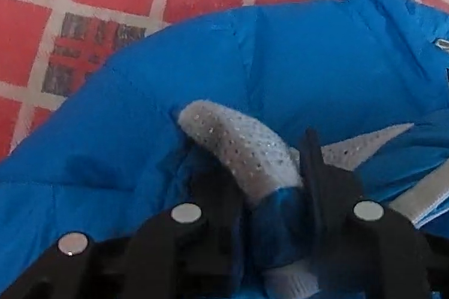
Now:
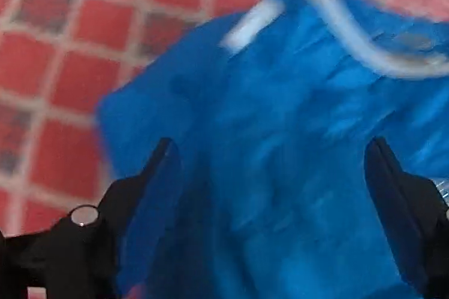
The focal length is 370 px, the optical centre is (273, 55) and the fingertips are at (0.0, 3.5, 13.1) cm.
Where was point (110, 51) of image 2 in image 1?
[7, 84]
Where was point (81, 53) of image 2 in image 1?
out of view
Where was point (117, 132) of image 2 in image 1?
out of view
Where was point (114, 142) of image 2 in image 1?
out of view
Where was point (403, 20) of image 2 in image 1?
[442, 17]
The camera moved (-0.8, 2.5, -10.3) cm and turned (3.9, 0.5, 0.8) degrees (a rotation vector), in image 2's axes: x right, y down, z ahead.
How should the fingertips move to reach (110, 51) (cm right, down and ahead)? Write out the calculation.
Same point in image 1: (7, 84)
Lens distortion: too large to triangulate
Depth by eye ≈ 22.7 cm
Right of the camera ≈ -10.7 cm
Down from the camera ≈ -0.2 cm
Offset = (right, down, depth) - fingertips = (-10.7, -0.2, 22.7) - (0.0, 3.5, 13.1) = (-10.7, -3.7, 9.6) cm
Would the fingertips close on that exact spot? no
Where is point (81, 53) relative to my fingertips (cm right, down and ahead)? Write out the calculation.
Same point in image 1: out of view, so can't triangulate
Depth by eye ≈ 21.7 cm
Right of the camera ≈ -12.4 cm
Down from the camera ≈ -0.2 cm
Offset = (right, down, depth) - fingertips = (-12.4, -0.2, 21.7) - (0.0, 3.5, 13.1) = (-12.4, -3.7, 8.6) cm
Would the fingertips close on that exact spot? no
